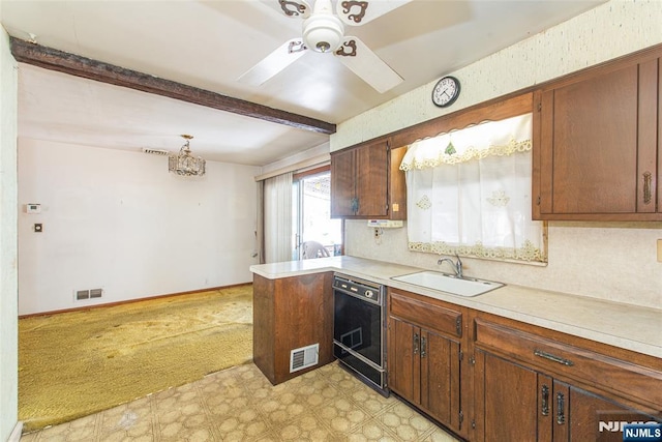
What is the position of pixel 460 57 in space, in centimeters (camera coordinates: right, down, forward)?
(93, -118, 196)

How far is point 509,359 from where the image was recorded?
4.63 feet

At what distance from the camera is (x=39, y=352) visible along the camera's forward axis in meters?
2.79

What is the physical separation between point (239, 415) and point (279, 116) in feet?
8.68

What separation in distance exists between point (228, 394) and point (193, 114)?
8.89 feet

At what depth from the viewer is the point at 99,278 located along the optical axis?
13.8ft

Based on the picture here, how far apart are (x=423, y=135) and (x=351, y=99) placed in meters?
0.83

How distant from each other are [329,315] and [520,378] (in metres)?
1.57

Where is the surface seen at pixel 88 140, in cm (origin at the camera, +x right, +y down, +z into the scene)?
(-341, -113, 382)

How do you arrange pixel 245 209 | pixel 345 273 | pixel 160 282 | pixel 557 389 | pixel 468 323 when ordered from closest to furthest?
pixel 557 389, pixel 468 323, pixel 345 273, pixel 160 282, pixel 245 209

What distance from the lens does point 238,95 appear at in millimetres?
2527

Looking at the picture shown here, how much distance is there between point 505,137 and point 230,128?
9.64 ft

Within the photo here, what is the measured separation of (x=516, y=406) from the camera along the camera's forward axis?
1.38 metres

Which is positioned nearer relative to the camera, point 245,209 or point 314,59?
point 314,59

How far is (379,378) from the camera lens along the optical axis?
214 centimetres

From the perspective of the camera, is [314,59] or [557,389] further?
[314,59]

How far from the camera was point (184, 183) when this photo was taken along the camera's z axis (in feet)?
16.0

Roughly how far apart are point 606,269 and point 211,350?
327cm

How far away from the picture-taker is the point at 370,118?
115 inches

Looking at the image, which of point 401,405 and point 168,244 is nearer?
point 401,405

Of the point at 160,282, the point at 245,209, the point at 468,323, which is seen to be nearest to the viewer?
the point at 468,323

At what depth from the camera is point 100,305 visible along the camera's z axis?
4.17 metres

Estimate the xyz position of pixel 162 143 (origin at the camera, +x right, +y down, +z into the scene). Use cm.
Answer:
(-246, -113, 397)
